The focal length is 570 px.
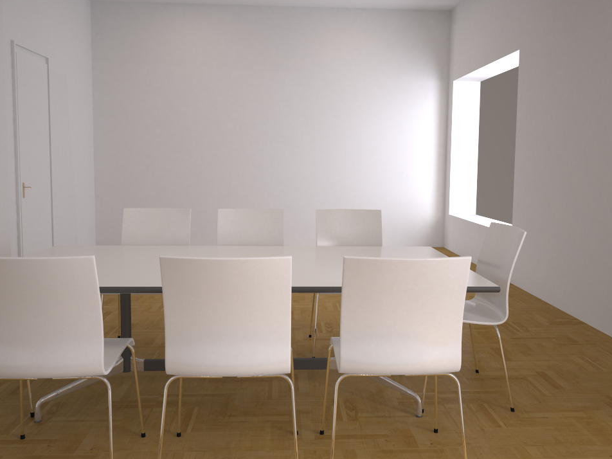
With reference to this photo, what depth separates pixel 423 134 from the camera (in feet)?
27.6

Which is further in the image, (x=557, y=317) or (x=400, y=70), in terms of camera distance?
(x=400, y=70)

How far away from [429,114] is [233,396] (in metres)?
6.29

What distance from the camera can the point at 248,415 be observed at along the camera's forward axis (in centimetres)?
289

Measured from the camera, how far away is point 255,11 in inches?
320

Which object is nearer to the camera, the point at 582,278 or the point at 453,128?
the point at 582,278

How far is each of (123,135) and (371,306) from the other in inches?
274

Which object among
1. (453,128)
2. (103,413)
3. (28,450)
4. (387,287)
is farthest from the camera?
(453,128)

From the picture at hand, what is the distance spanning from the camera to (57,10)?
22.6ft

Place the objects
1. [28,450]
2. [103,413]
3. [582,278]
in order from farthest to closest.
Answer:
[582,278]
[103,413]
[28,450]

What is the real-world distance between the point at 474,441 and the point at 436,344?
2.44ft

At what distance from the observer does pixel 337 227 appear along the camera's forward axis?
410cm

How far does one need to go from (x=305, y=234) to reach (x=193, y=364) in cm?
642

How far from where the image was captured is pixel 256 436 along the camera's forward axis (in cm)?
267

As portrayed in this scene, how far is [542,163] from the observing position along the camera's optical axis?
5311mm

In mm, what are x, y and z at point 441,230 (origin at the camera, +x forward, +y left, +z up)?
(8609, -2060, -14)

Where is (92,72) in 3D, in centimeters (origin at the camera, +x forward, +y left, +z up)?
(814, 305, 225)

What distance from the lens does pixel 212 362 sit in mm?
2146

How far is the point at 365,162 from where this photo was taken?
8.44m

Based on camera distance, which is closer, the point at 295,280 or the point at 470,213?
the point at 295,280

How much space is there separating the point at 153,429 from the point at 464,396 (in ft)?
5.34

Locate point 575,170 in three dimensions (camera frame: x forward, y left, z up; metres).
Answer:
(4.71, -2.25, 0.49)

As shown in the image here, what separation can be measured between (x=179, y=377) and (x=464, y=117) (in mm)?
6938
